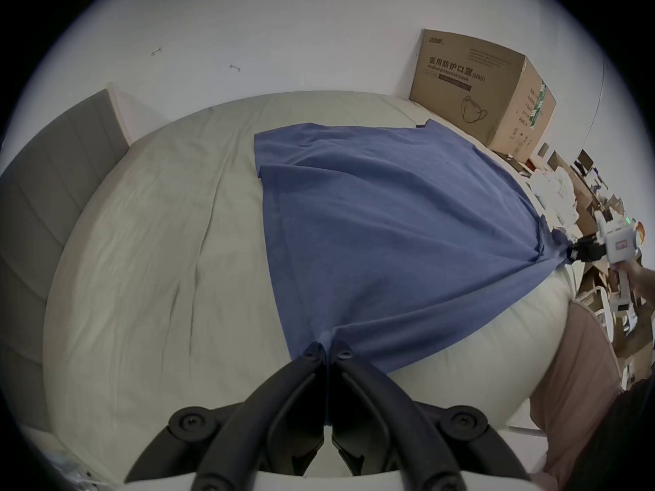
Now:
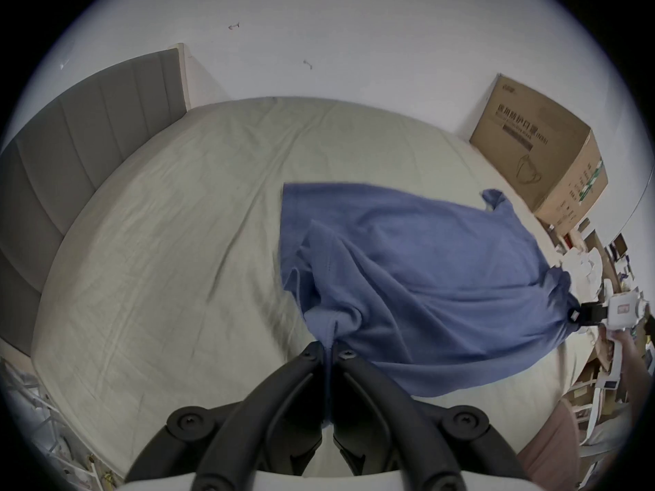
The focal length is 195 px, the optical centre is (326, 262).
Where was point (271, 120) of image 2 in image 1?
[213, 128]
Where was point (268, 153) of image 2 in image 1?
[218, 156]
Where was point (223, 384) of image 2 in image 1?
[229, 371]
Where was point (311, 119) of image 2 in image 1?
[250, 116]
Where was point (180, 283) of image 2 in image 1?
[164, 290]
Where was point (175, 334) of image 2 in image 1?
[171, 339]
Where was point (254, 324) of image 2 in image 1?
[243, 301]
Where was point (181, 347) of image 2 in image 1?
[180, 350]
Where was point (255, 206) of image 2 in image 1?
[217, 201]
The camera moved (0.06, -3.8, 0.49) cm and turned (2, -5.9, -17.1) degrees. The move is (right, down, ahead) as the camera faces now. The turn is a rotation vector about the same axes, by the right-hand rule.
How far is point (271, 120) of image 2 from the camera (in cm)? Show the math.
In image 1: (213, 128)
Lens distortion: too large to triangulate
Estimated depth ≈ 44.7 cm
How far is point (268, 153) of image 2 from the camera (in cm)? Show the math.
In image 1: (218, 156)
Lens distortion: too large to triangulate
Estimated depth ≈ 33.2 cm
